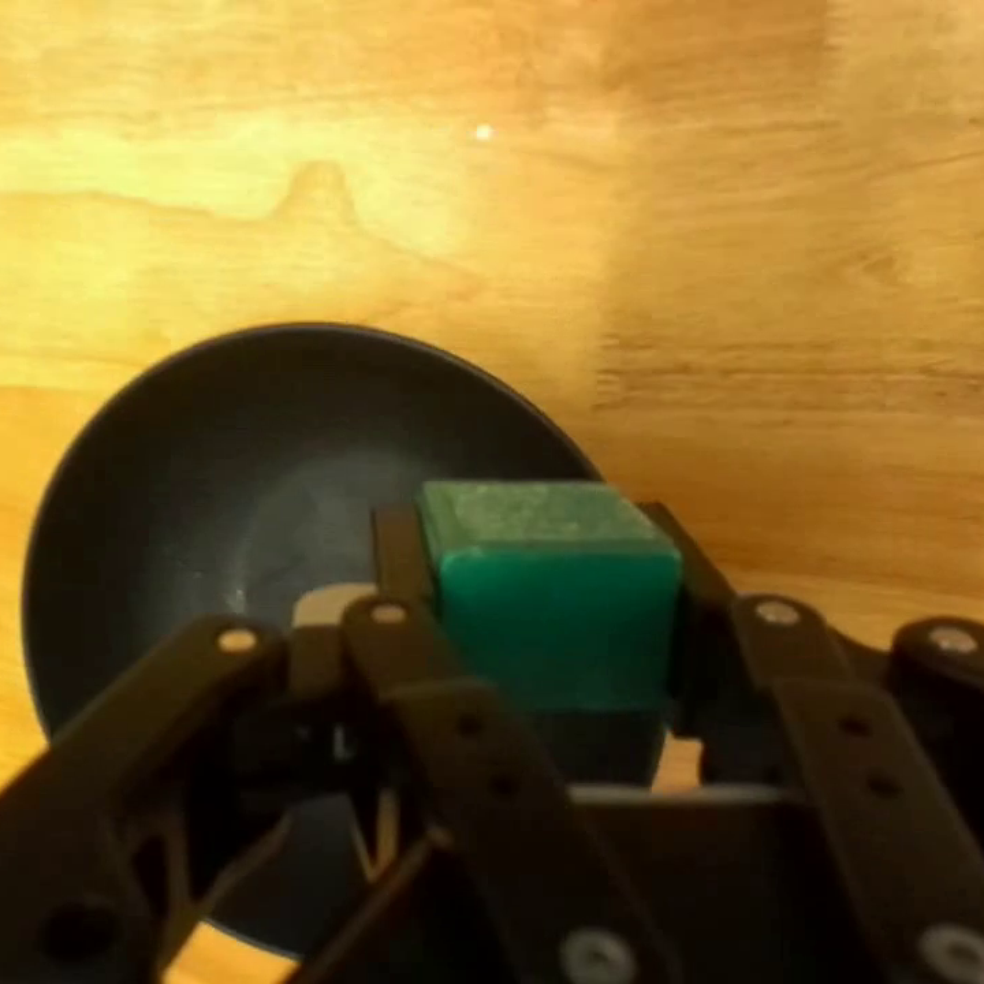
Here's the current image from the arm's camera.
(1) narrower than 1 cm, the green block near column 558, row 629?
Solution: No.
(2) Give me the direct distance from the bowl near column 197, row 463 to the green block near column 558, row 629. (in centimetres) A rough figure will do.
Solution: 16 cm or so.
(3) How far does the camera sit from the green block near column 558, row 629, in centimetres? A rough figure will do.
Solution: 14 cm from the camera.
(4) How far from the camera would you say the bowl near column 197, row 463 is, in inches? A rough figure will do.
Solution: About 11 in from the camera.
